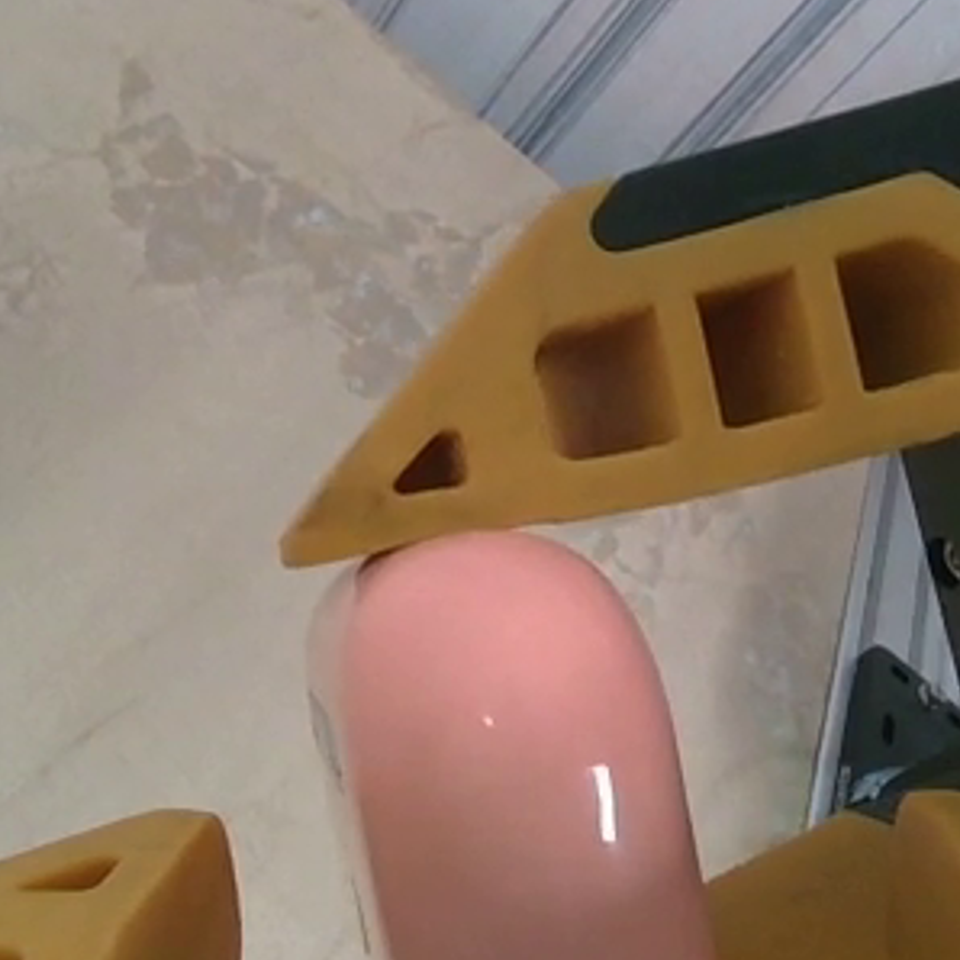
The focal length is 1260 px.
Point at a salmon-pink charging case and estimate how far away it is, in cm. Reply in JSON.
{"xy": [484, 687], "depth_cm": 7.7}
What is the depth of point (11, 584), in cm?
35.4
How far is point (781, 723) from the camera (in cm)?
51.2
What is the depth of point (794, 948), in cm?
11.1
